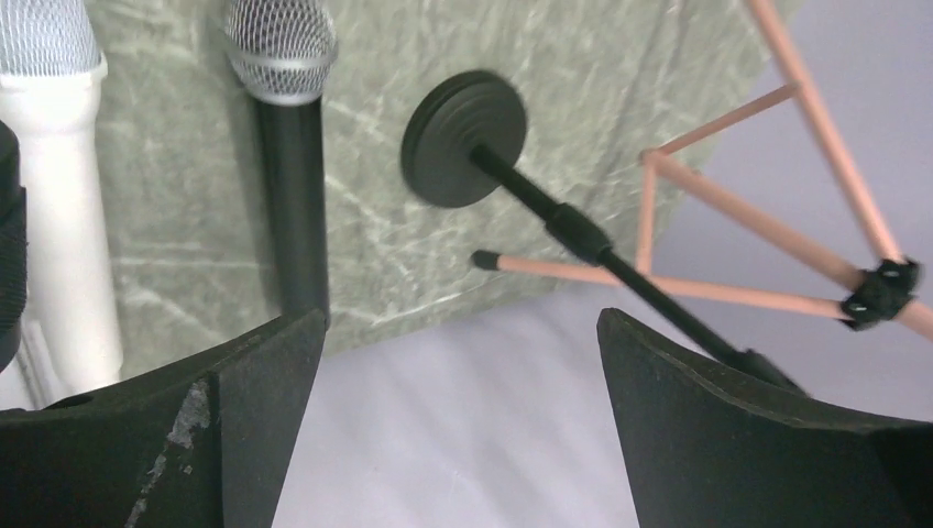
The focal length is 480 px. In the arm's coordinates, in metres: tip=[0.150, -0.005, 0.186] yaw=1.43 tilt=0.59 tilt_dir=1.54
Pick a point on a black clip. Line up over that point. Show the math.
Black clip: pixel (882, 296)
Going straight down, the gripper lands at: (293, 114)
Offset right in the picture ≈ 0.314 m
Offset up in the picture ≈ -0.140 m
Picture right, in the arm's axes = (cos(yaw), sin(yaw)) = (cos(1.43), sin(1.43)) = (0.140, 0.990)
Picture up, in the arm's axes = (-sin(yaw), cos(yaw)) = (-0.990, 0.140)
Move = offset right · picture right + offset up · picture up = 0.314 · (0.140, 0.990) + (-0.140) · (-0.990, 0.140) = (0.183, 0.291) m
New position = tip + move = (0.150, -0.005) + (0.183, 0.291) = (0.333, 0.286) m
Length of the move = √(0.183² + 0.291²) = 0.344 m
Lined up to begin with (within 0.02 m)? 0.344 ≥ 0.02, so no
